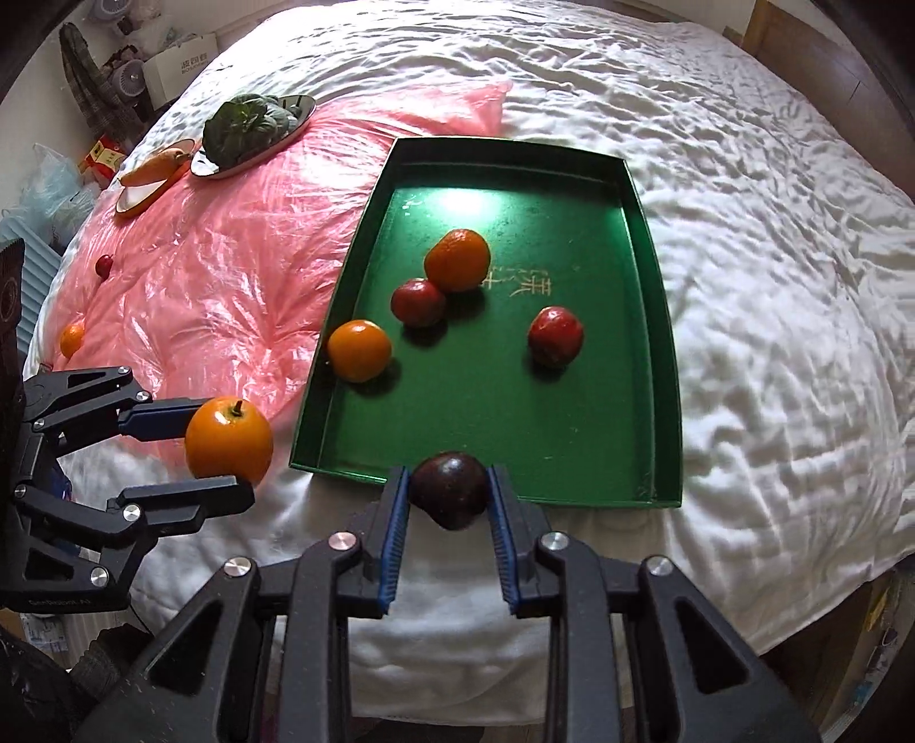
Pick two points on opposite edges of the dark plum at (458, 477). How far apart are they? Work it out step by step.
Actual size ≈ 2.4 cm
Endpoints: (429, 515), (475, 457)
Apparent size = √((475 - 429)² + (515 - 457)²) = 74 px
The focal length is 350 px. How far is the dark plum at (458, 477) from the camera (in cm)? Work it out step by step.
Depth = focal length · actual size / apparent size = 350 · 2.4 / 74 = 11.4 cm
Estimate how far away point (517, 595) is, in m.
0.066
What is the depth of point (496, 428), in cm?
20.8
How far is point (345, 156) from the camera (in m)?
0.292
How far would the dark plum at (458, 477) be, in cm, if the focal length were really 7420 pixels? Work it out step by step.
Depth = focal length · actual size / apparent size = 7420 · 2.4 / 74 = 240.6 cm
